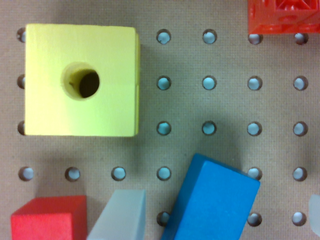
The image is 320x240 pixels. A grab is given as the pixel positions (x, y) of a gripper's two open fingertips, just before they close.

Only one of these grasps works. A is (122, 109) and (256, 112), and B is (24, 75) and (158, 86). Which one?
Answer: B

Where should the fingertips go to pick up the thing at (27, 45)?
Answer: [[23, 83], [159, 86]]

